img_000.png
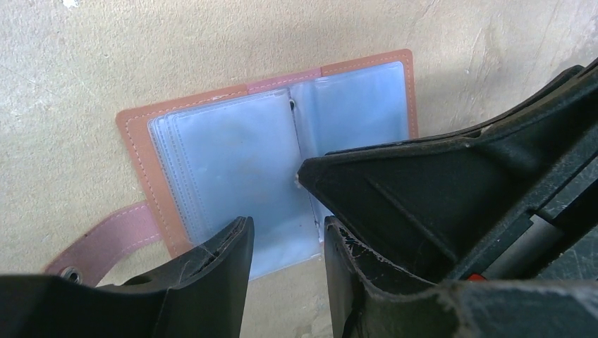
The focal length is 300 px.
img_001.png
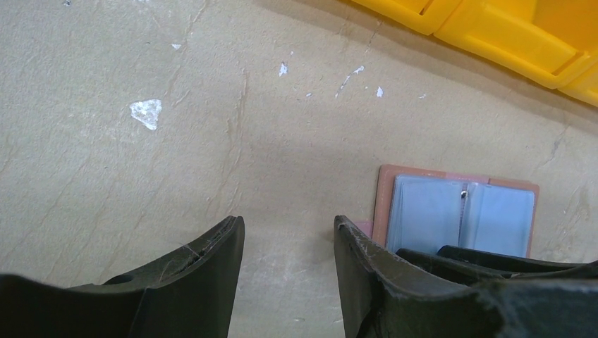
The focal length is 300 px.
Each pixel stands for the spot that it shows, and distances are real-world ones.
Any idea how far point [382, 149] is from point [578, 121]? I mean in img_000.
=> About 0.063 meters.
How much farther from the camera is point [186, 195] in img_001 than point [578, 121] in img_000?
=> 0.093 meters.
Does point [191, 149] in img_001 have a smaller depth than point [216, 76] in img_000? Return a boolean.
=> False
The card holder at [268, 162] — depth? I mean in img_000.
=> About 0.163 meters.
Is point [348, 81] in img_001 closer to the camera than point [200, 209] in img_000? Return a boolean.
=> False
